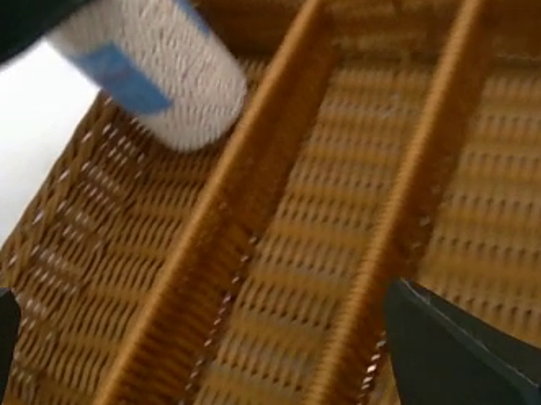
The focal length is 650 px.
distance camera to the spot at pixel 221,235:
30.8 cm
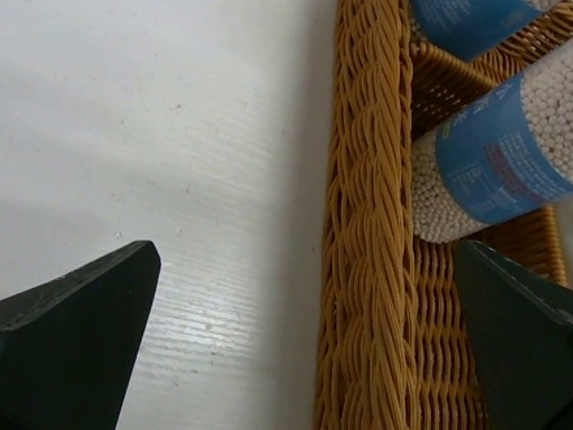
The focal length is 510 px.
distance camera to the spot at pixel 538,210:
25.0 cm
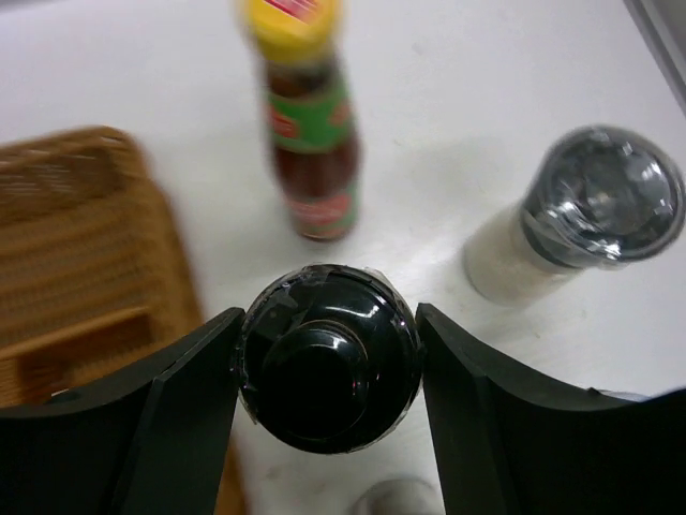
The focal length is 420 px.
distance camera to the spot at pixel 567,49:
35.4 cm
